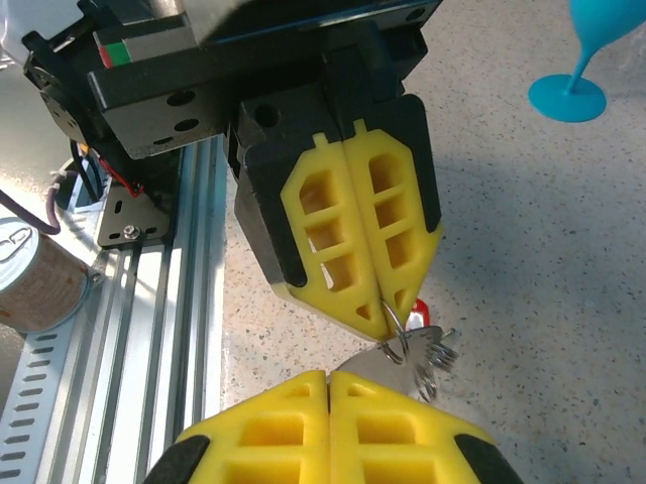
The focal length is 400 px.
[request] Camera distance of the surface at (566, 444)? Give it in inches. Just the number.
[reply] 9.7
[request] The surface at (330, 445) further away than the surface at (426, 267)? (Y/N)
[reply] N
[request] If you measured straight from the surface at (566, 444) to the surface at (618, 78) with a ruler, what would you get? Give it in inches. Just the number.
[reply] 15.2
